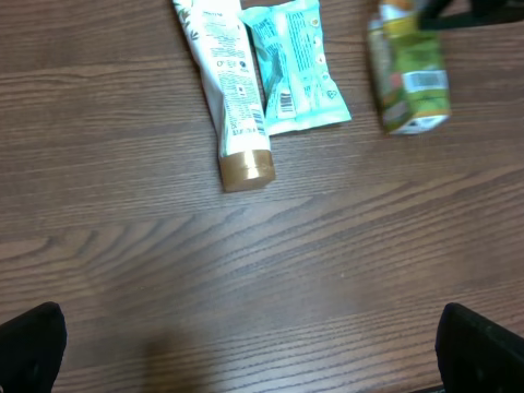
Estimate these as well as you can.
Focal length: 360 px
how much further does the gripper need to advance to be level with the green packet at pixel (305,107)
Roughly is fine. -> About 27 cm
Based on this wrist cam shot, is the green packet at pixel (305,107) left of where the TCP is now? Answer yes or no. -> No
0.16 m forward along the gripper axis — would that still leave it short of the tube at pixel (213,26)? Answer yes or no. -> Yes
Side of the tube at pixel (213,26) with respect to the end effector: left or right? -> Left
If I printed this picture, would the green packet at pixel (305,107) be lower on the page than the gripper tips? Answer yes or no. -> No
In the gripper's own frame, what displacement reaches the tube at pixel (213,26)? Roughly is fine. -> Left by 3 cm, up by 7 cm and forward by 29 cm
